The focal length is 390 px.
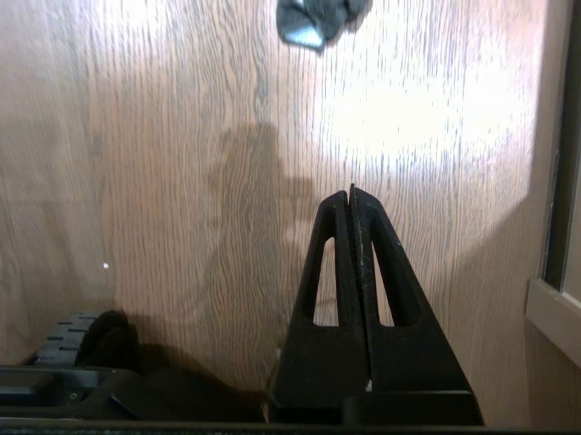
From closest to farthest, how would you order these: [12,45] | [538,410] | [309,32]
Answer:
[309,32] < [12,45] < [538,410]

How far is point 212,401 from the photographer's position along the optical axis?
1.698 feet

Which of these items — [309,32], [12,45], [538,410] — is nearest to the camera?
[309,32]

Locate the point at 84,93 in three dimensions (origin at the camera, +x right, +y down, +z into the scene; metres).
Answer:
(-0.275, -0.167, 0.539)

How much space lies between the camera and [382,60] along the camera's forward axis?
500mm

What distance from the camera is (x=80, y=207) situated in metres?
0.573

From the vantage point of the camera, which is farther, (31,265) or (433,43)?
(31,265)

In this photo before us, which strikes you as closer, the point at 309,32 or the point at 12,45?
the point at 309,32

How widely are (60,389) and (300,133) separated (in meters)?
0.393

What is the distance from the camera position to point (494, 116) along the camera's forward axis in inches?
19.83

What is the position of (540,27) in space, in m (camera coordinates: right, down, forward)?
(0.322, -0.246, 0.478)

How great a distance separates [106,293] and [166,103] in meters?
0.293

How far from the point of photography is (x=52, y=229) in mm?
584

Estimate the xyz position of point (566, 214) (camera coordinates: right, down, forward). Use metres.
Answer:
(0.353, -0.004, 0.475)

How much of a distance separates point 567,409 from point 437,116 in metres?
0.509

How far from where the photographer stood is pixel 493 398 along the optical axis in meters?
0.587

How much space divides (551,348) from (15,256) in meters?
0.813

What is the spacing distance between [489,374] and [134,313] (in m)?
0.549

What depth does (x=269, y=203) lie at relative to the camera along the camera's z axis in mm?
548

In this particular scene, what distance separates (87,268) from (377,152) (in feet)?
1.478

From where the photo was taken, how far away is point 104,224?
0.575 meters

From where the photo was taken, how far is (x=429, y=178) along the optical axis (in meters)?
0.527

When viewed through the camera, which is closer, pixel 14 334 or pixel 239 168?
pixel 239 168
